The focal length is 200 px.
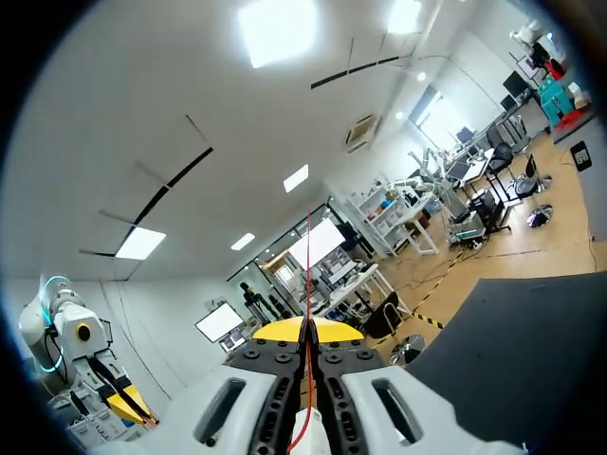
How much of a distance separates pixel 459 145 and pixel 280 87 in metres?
5.00

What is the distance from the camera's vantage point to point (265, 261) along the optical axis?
603.1 centimetres

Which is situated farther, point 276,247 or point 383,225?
point 276,247

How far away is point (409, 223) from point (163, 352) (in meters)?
5.45

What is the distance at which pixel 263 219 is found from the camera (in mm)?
4499

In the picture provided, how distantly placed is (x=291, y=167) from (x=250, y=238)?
2395mm

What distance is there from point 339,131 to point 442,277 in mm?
2833

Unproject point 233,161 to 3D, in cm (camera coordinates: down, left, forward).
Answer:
(-83.3, 88.3, 214.3)

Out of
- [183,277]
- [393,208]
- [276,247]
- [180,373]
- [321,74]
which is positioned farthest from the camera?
[276,247]

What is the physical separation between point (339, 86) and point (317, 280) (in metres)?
2.87

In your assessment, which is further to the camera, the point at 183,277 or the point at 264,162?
the point at 183,277

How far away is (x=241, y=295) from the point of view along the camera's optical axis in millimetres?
5755

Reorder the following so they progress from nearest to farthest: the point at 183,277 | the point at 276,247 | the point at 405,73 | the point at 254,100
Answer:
the point at 254,100 < the point at 405,73 < the point at 183,277 < the point at 276,247

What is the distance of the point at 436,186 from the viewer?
89.58 inches

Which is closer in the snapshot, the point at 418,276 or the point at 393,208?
the point at 418,276

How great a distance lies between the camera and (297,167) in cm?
342.4

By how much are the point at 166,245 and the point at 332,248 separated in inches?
94.05

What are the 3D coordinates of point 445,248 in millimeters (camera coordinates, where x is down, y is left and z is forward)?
(251, -2056, 2496)

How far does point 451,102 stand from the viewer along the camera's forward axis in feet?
10.54

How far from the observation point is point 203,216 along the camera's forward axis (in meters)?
2.62

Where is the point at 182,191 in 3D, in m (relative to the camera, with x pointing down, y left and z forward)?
(-0.450, 1.411, 1.889)

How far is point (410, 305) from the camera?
2.07 metres

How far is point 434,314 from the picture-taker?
5.096ft
